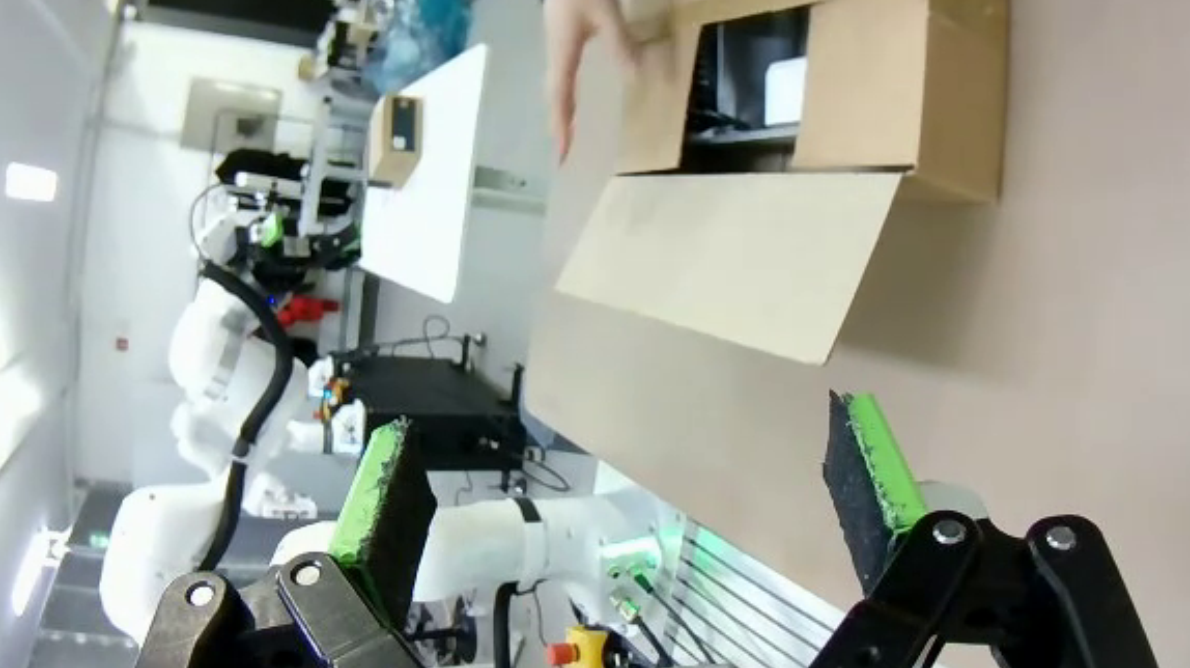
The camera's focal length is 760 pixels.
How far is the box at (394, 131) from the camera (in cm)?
215.5
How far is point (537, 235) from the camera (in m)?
3.139
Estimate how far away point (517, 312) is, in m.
3.221
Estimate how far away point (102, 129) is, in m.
4.277
